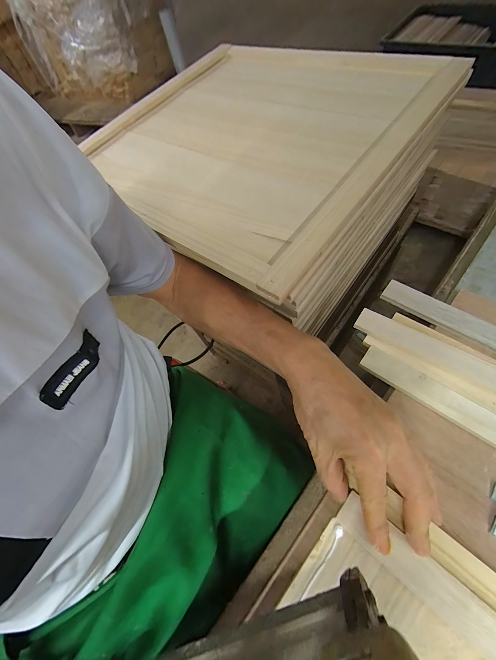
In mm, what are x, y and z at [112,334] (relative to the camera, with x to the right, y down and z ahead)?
(-109, 4, 205)

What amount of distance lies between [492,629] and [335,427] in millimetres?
158

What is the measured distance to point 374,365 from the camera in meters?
0.257

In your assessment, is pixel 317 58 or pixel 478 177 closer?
pixel 317 58

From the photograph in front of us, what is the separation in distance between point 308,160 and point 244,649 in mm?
450

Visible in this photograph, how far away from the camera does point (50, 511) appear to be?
16.1 cm

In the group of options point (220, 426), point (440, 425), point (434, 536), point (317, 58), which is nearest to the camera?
point (434, 536)

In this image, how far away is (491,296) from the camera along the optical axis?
0.929 ft

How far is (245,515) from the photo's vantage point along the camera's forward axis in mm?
284

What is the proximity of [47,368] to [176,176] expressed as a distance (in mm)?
321

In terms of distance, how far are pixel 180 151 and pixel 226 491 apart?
47.6cm

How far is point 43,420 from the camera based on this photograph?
0.504ft

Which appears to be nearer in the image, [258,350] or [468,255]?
[258,350]

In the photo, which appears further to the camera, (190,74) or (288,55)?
(190,74)

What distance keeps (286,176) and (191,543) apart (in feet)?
1.371

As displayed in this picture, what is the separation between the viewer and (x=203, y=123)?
424 mm

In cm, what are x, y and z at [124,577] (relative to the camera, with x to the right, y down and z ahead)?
(-10.9, 21.9, 22.5)

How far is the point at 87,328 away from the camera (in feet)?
0.607

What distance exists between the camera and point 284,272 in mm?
236

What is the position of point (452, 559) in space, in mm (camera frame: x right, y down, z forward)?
(150, 169, 187)

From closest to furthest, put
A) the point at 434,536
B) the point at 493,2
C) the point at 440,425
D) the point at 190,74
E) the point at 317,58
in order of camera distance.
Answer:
the point at 434,536 → the point at 440,425 → the point at 317,58 → the point at 190,74 → the point at 493,2

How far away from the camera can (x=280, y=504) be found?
0.280 metres

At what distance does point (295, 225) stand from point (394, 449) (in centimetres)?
22.4
